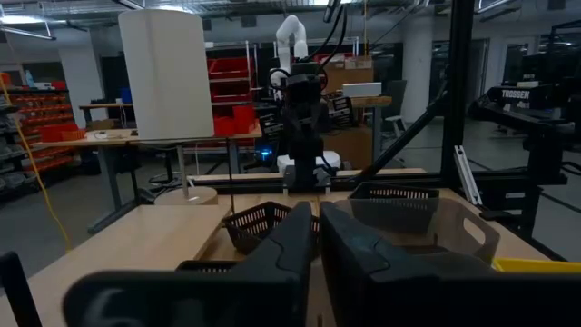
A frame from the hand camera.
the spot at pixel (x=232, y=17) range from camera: 173.8 in
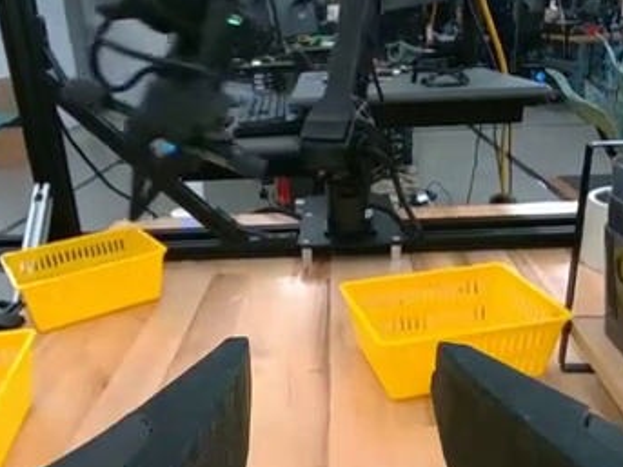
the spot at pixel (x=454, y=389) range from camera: 3.7 in
